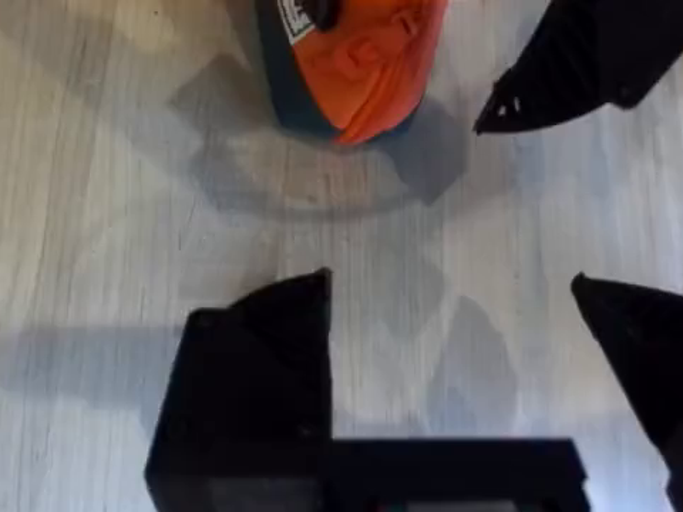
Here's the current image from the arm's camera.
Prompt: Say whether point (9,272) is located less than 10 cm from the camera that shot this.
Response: No

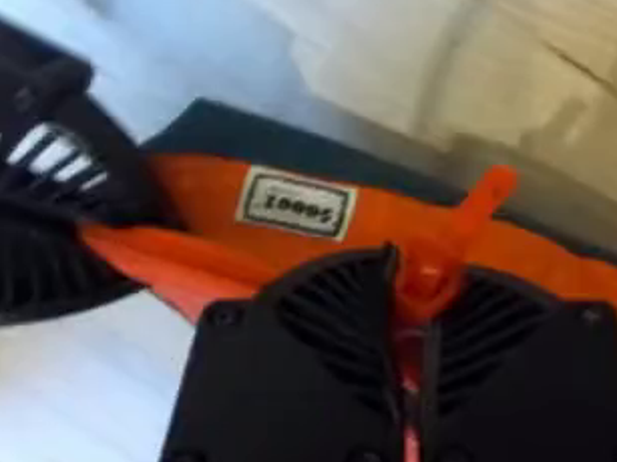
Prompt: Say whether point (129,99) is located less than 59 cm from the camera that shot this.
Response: Yes

